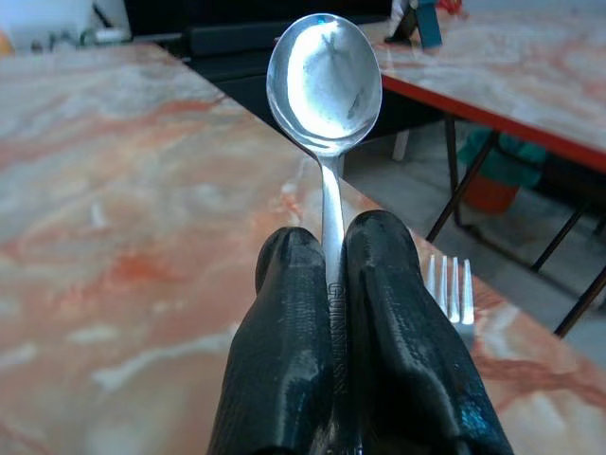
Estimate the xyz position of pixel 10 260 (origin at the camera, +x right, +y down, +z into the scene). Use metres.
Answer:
(-0.173, 0.020, 0.220)

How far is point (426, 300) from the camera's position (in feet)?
0.221

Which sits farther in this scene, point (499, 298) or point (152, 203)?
point (152, 203)

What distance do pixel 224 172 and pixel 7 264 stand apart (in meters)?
0.153

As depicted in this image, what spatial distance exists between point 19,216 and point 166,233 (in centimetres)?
10.6

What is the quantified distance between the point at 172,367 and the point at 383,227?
12.4cm

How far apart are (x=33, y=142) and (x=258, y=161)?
211mm

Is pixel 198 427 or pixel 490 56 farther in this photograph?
pixel 490 56

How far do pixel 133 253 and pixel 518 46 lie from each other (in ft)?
2.457

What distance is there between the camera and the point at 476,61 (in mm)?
598

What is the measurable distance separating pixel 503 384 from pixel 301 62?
15.7 cm

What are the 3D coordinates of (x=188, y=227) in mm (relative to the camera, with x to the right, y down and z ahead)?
(-76, 1, 247)

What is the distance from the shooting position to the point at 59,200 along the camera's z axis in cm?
27.0

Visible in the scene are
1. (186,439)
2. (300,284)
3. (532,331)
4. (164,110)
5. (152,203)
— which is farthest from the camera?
(164,110)

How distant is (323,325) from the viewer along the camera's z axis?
0.063m

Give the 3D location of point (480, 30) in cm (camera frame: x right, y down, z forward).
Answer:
(36.7, -41.3, 79.8)

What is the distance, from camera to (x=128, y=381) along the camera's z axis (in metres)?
0.161

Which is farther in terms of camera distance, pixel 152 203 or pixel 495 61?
pixel 495 61

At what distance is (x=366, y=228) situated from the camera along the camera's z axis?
0.094 metres

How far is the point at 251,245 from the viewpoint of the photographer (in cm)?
23.4

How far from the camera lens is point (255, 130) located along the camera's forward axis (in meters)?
0.374

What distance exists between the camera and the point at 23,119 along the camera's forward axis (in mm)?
389

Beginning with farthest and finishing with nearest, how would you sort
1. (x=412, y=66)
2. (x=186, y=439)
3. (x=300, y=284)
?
(x=412, y=66)
(x=186, y=439)
(x=300, y=284)
